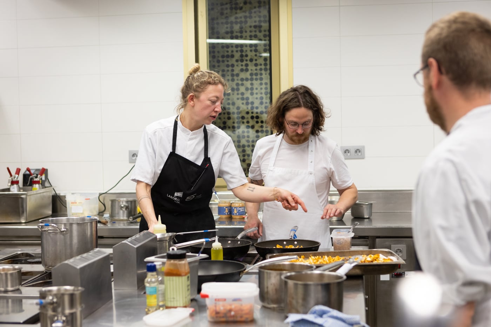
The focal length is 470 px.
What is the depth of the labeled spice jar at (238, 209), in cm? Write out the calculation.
Endpoints: (238, 200), (238, 218)
Real size ~ 13.9 cm
Size in the image = 218 - 200 = 18 px
Distance from the camera = focal length * real size / size in the image = 470 * 13.9 / 18 = 362.9 cm
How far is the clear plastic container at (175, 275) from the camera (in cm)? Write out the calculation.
Endpoints: (176, 250), (177, 307)
Real size ~ 16.9 cm
Size in the image = sqrt((177 - 176)**2 + (307 - 250)**2) = 57 px
Distance from the camera = focal length * real size / size in the image = 470 * 16.9 / 57 = 139.4 cm
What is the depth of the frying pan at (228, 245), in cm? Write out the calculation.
Endpoints: (189, 248), (249, 248)
Real size ~ 24.9 cm
Size in the image = 249 - 189 = 60 px
Distance from the camera = focal length * real size / size in the image = 470 * 24.9 / 60 = 195.1 cm
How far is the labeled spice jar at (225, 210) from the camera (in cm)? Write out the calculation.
Endpoints: (224, 200), (224, 218)
Real size ~ 13.6 cm
Size in the image = 218 - 200 = 18 px
Distance from the camera = focal length * real size / size in the image = 470 * 13.6 / 18 = 355.1 cm
